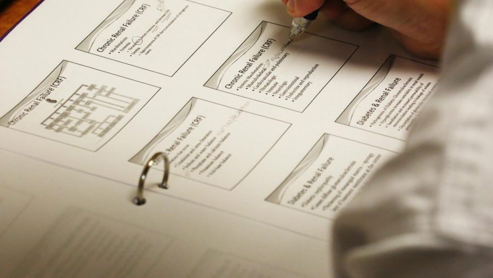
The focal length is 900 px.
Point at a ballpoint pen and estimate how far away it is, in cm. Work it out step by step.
Position in the image: (301, 25)
Endpoints: (287, 44), (318, 9)
Size in the image = sqrt((318 - 287)**2 + (44 - 9)**2) = 47 px
True size ~ 2.8 cm
Depth = focal length * true size / size in the image = 900 * 2.8 / 47 = 53.6 cm
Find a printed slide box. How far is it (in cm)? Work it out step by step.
Position in the image: (214, 142)
Endpoints: (130, 160), (288, 127)
Size in the image = sqrt((288 - 130)**2 + (160 - 127)**2) = 161 px
True size ~ 8.6 cm
Depth = focal length * true size / size in the image = 900 * 8.6 / 161 = 48.1 cm
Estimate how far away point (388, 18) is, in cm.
52.6
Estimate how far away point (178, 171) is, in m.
0.461
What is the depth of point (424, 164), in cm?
28.3
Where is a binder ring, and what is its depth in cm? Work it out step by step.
Position in the image: (144, 176)
Endpoints: (135, 204), (165, 153)
Size in the image = sqrt((165 - 135)**2 + (204 - 153)**2) = 59 px
True size ~ 2.9 cm
Depth = focal length * true size / size in the image = 900 * 2.9 / 59 = 44.2 cm
